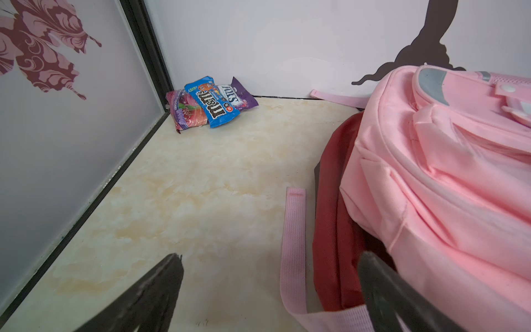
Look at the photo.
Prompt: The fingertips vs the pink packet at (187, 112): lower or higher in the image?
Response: lower

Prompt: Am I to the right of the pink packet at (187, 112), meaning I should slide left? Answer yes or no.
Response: yes

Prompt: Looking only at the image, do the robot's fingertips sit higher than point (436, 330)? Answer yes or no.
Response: yes

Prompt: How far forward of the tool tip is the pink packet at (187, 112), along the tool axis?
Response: 0.296 metres

